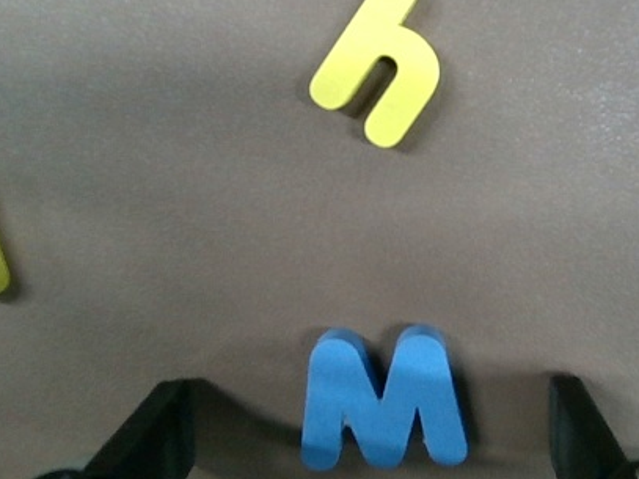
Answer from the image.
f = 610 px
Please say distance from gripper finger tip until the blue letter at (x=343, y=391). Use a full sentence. The gap between the jaw tips and the blue letter at (x=343, y=391) is about 2.7 centimeters.
